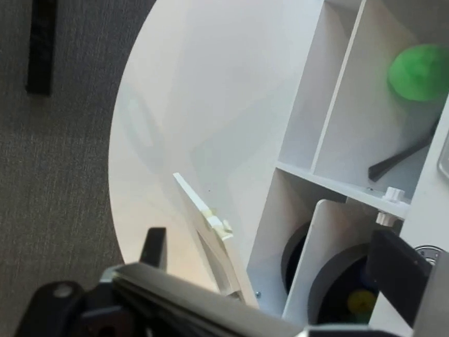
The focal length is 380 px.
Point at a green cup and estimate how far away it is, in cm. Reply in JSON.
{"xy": [422, 72], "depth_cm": 43.0}
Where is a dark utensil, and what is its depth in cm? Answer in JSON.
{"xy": [398, 157], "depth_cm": 49.4}
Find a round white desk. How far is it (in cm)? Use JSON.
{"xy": [164, 93], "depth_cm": 57.6}
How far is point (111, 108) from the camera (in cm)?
127.8
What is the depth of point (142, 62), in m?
0.560
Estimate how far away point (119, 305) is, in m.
0.110
